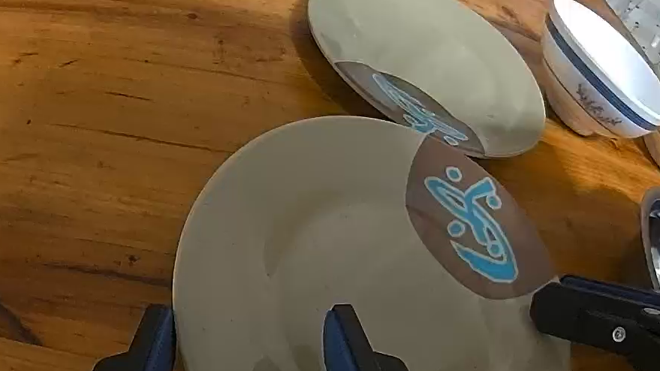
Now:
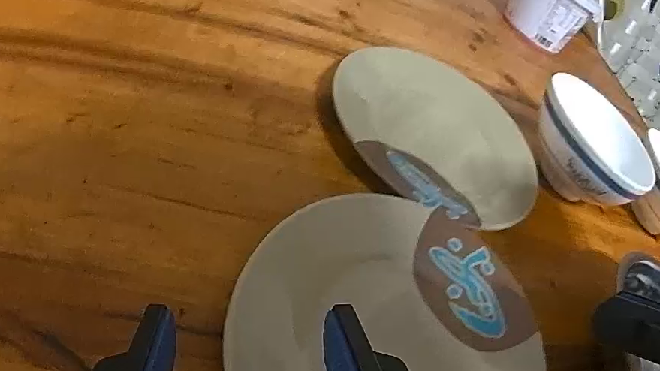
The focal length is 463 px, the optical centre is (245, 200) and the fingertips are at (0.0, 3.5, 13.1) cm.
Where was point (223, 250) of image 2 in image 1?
[181, 187]
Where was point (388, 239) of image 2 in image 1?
[376, 172]
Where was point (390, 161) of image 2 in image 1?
[375, 83]
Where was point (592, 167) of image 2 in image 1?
[605, 92]
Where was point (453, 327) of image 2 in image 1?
[456, 269]
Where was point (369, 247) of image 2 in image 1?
[353, 181]
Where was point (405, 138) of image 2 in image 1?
[393, 61]
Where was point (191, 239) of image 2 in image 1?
[144, 177]
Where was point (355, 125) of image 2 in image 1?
[335, 46]
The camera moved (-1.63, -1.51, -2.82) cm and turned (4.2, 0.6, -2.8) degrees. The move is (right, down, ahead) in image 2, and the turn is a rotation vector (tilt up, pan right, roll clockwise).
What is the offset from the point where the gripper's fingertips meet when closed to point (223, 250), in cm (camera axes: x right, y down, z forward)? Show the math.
Match in image 1: (181, 187)
Lens distortion: small
Without the rotation = (181, 187) rotated by (-4.2, -0.6, 2.8) degrees = (176, 218)
Shift in x = 176 - 223 = -47 px
Pixels from centre = 176 - 245 = -69 px
Depth = (focal length × move right - pixels from centre × move ahead) / shift = (463 × (-1.63) - (-69) × (-2.82)) / (-47) = (-754.69 - 194.58) / (-47) = -949.27 / (-47) = 20.2 cm
Right of the camera = (x - centre x) × depth / focal length = (223 - 245) × 20.2 / 463 = -1.0 cm
Down from the camera = (y - centre y) × depth / focal length = (250 - 200) × 20.2 / 463 = 2.2 cm
From the fingertips = (right, down, depth) - fingertips = (-1.0, 2.2, 20.2) - (0.0, 3.5, 13.1) = (-1.0, -1.3, 7.1) cm
Is that point where the fingertips would close? no
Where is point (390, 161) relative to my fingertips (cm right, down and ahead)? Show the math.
Match in image 1: (375, 83)
Lens distortion: too large to triangulate
Depth by eye ≈ 23.8 cm
Right of the camera ≈ 7.7 cm
Down from the camera ≈ -2.1 cm
From the fingertips = (right, down, depth) - fingertips = (7.7, -2.1, 23.8) - (0.0, 3.5, 13.1) = (7.7, -5.6, 10.7) cm
Is that point where the fingertips would close? no
